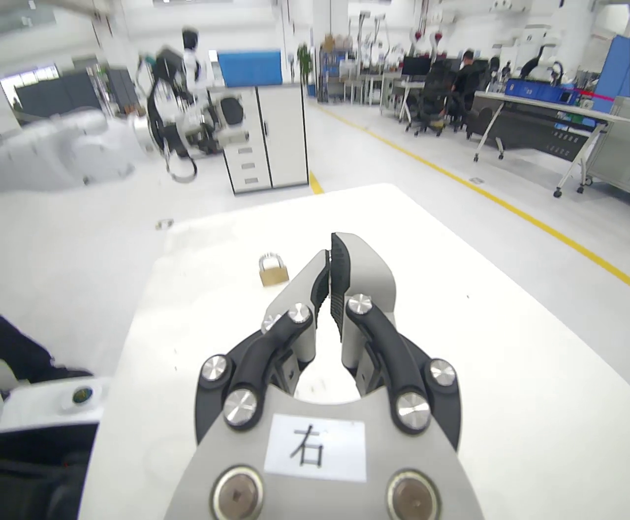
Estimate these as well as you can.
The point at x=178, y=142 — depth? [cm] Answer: 41.9
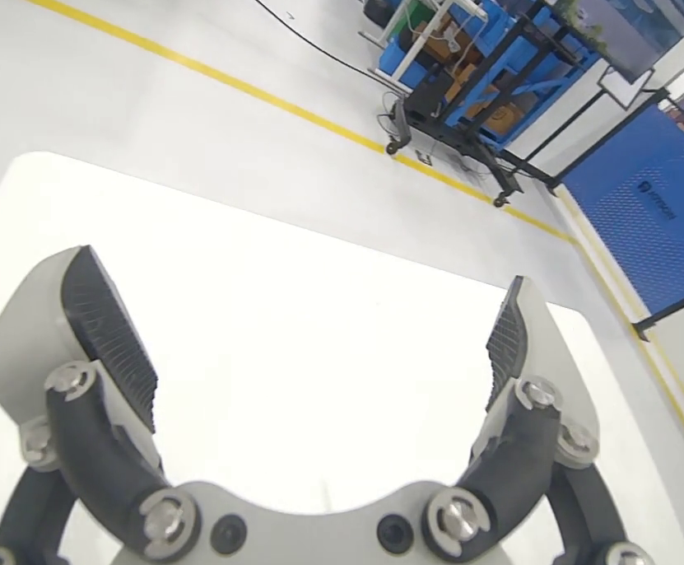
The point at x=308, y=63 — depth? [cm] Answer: 252.4
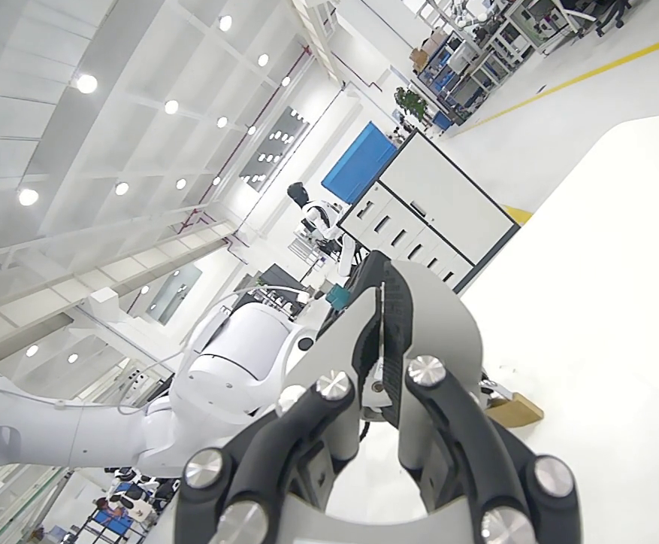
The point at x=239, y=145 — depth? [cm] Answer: 638.3
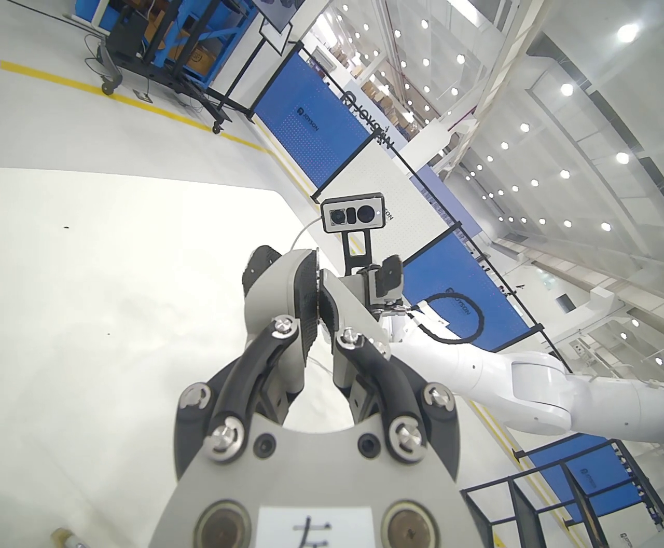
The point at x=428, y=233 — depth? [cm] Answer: 293.4
